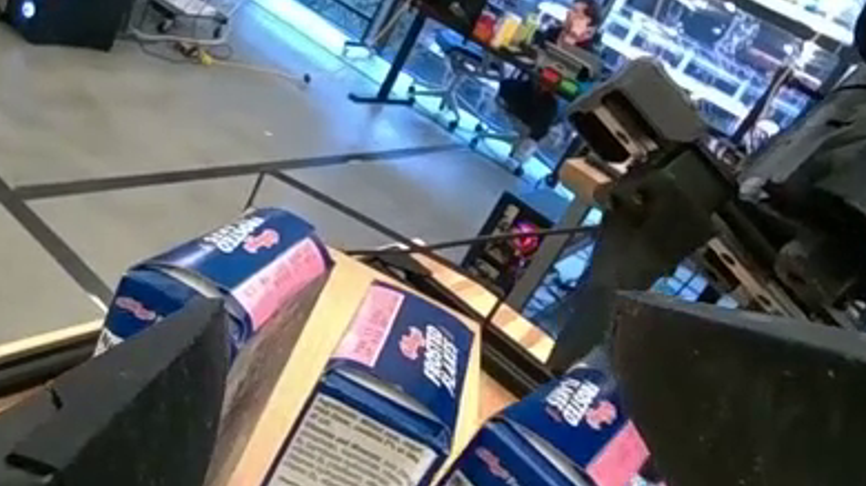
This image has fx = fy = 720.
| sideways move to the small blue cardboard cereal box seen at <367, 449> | left by 0.6 cm |
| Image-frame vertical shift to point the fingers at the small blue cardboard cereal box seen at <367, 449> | down |
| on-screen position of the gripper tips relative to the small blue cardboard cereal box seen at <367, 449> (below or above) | above |
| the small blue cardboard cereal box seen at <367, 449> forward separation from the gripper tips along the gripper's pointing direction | 7.1 cm |
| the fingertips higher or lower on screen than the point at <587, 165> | lower |
